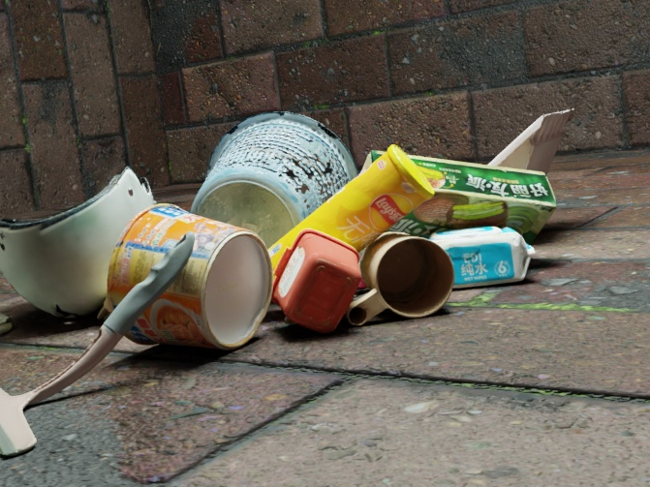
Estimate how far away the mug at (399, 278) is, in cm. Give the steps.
Opposite edges: (361, 275), (454, 275)
True size across the view ≈ 10.1 cm
Size in the image = 454 - 361 = 93 px
Focal length ≈ 890 px
Depth = focal length * true size / size in the image = 890 * 10.1 / 93 = 96.7 cm
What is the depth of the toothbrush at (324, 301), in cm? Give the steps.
Opposite edges: (283, 310), (356, 297)
True size across the view ≈ 8.5 cm
Size in the image = sqrt((356 - 283)^2 + (310 - 297)^2) = 74 px
Depth = focal length * true size / size in the image = 890 * 8.5 / 74 = 102.2 cm
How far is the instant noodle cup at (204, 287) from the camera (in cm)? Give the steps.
Opposite edges: (107, 276), (272, 276)
True size across the view ≈ 16.9 cm
Size in the image = 272 - 107 = 165 px
Depth = focal length * true size / size in the image = 890 * 16.9 / 165 = 91.2 cm
